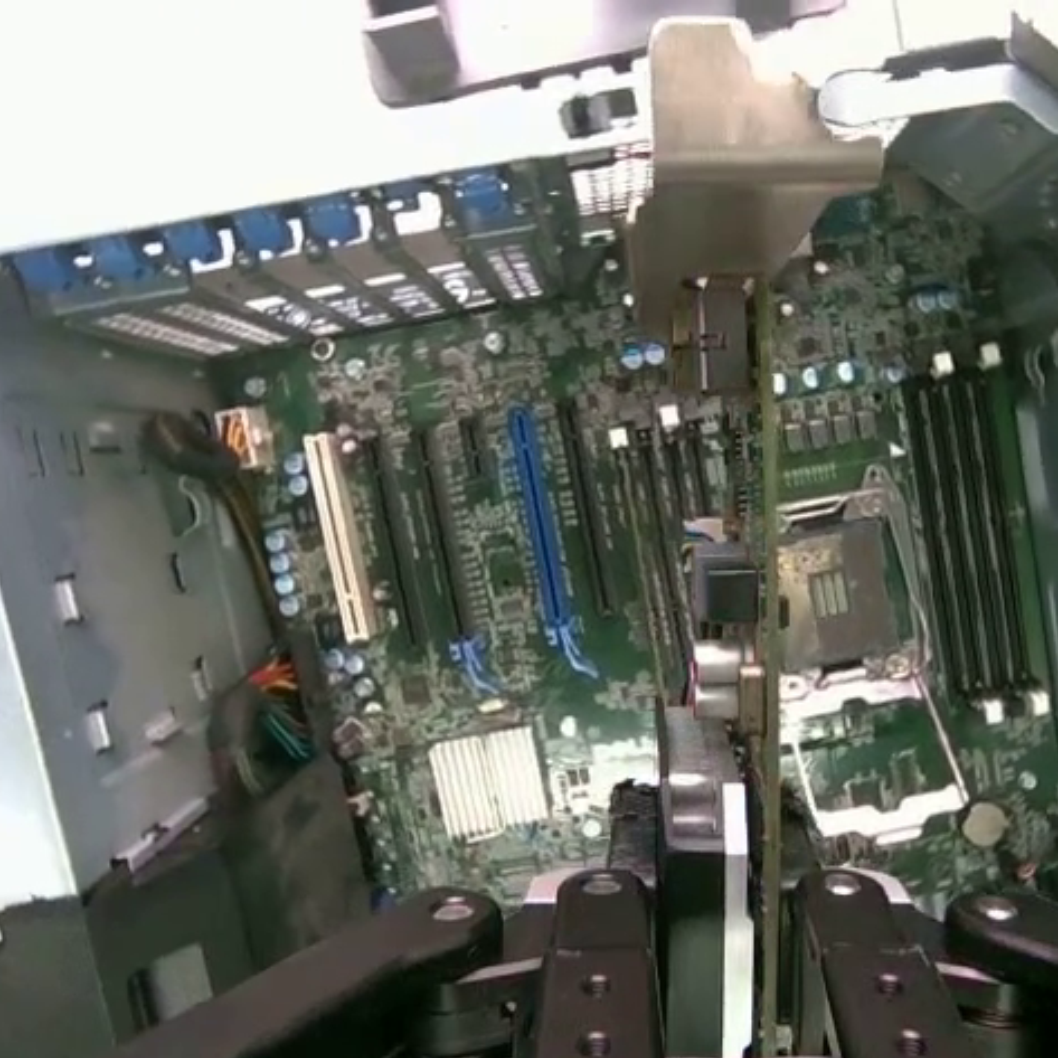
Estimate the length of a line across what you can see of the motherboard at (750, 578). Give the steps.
Physical size ≈ 30.4 cm
Edges: (324, 670), (1024, 520)
Size in pixels = √((1024 − 324)² + (670 − 520)²) = 716 px
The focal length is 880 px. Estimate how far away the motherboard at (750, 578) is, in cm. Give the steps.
Distance = focal length × physical size ÷ size in pixels = 880 × 30.4 ÷ 716 = 37.4 cm
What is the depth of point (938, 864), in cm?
39.1
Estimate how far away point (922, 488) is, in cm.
37.4
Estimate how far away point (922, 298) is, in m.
0.364
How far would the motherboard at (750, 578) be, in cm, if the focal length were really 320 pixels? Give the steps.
Distance = focal length × physical size ÷ size in pixels = 320 × 30.4 ÷ 716 = 13.6 cm
